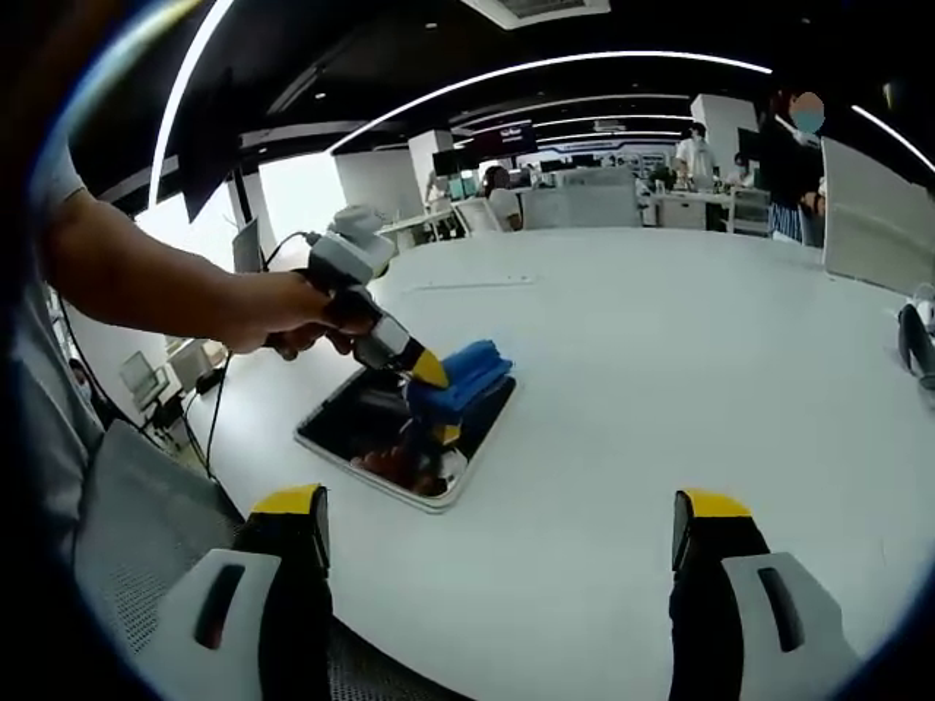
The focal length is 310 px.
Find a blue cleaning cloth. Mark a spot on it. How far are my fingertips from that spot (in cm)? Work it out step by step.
Where the fingertips would meet: at (505, 481), depth ≈ 12.8 cm
Blue cleaning cloth: at (472, 368), depth ≈ 31.0 cm
Ahead = object depth - fingertip depth = 31.0 - 12.8 = 18.2 cm
Right of the fingertips ≈ -1.9 cm
Down from the fingertips ≈ -4.2 cm
Total distance = sqrt(ahead^2 + right^2 + down^2) = sqrt(18.2^2 + (-1.9)^2 + (-4.2)^2) = 18.8 cm
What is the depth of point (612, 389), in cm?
27.0
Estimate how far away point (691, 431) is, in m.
0.205
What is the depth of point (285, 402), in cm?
36.2
